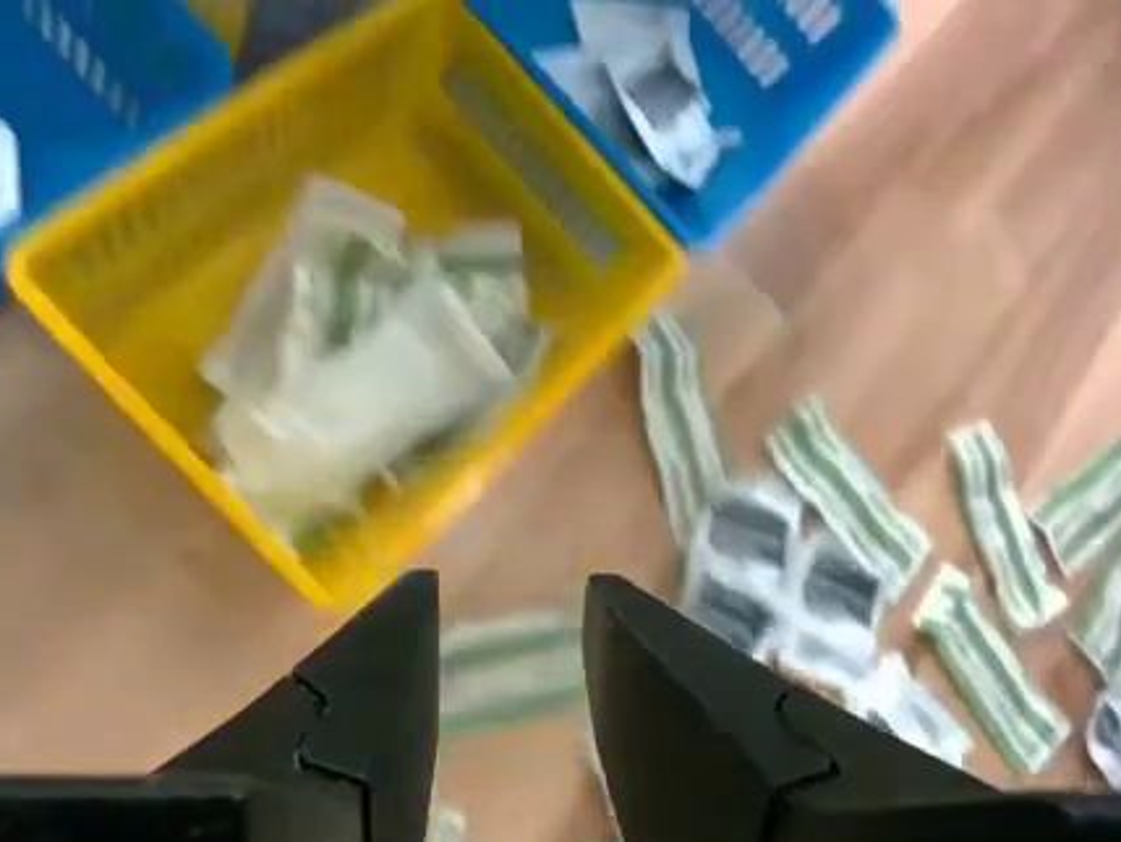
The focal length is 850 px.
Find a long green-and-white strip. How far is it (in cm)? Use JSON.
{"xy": [813, 456], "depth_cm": 32.8}
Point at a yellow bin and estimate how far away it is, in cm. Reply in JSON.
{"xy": [401, 108], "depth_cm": 27.5}
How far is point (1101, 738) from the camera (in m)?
0.349
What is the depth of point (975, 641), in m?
0.340
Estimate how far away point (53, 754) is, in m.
0.221
